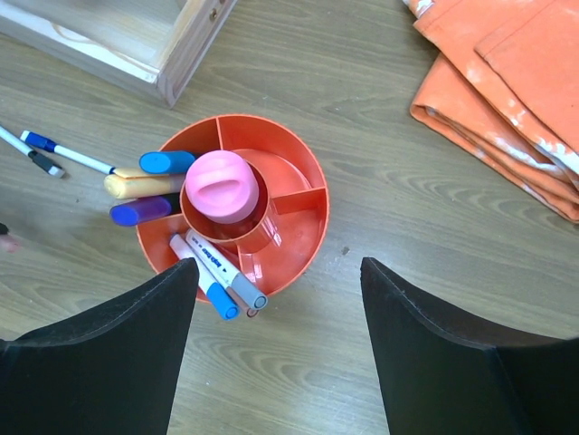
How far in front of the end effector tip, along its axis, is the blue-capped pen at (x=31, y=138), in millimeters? Roughly 227 mm ahead of the tips.
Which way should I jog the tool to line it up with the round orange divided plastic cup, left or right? I'm going with left.
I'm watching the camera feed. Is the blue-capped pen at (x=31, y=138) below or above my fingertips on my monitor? In the frame, the blue-capped pen at (x=31, y=138) is above the fingertips.
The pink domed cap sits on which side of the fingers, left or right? From what I can see, left.
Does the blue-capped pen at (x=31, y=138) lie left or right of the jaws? Left!
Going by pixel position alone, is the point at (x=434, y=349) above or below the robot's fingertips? In the frame, the point at (x=434, y=349) is below the robot's fingertips.
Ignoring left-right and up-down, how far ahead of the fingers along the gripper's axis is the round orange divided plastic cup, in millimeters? 110 mm or so.
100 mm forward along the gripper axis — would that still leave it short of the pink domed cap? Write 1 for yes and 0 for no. 0
